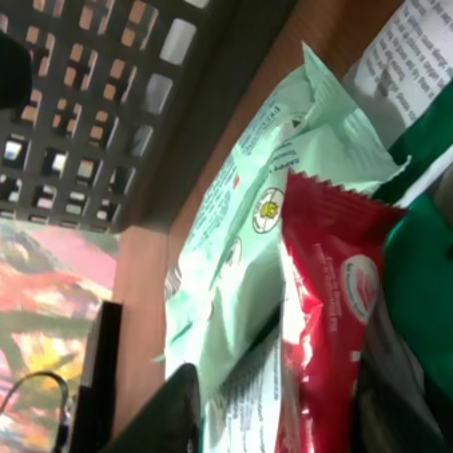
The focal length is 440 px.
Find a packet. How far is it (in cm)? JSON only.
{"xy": [310, 135], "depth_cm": 12.3}
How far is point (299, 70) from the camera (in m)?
0.158
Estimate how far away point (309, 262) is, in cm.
8.0
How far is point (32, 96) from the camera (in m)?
0.257
